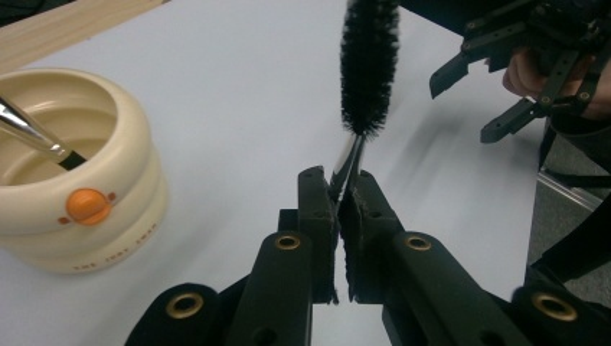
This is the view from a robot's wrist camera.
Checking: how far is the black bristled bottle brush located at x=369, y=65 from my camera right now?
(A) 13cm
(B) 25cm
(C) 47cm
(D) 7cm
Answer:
D
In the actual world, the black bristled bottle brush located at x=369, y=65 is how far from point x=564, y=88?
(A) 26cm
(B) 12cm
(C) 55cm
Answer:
A
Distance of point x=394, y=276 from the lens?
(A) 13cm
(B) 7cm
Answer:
B
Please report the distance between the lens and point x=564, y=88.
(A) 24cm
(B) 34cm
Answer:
A
